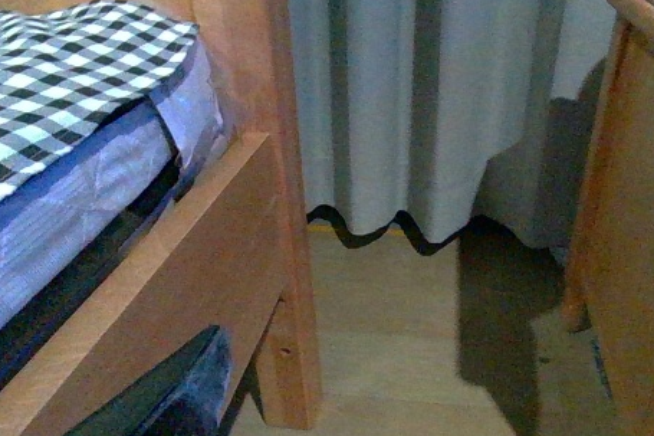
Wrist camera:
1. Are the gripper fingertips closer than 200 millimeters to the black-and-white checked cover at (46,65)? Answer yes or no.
no
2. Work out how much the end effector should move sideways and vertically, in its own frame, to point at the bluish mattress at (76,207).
Go 176 millimeters left and 66 millimeters down.
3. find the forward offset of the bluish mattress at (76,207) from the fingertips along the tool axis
181 millimeters.
